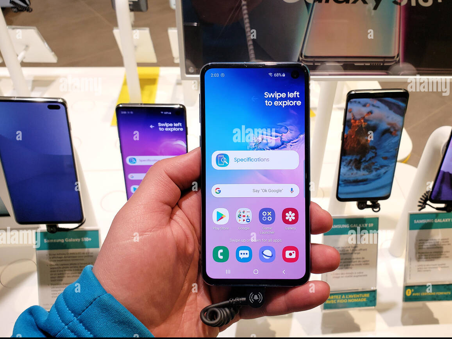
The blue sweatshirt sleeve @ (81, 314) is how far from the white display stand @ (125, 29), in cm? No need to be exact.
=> 36 cm
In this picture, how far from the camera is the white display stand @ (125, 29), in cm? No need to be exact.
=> 70 cm
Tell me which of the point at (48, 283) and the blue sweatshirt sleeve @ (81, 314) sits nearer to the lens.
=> the blue sweatshirt sleeve @ (81, 314)
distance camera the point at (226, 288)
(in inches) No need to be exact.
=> 21 in
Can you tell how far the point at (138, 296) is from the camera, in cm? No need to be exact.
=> 48 cm
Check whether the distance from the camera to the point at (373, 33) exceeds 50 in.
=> nope
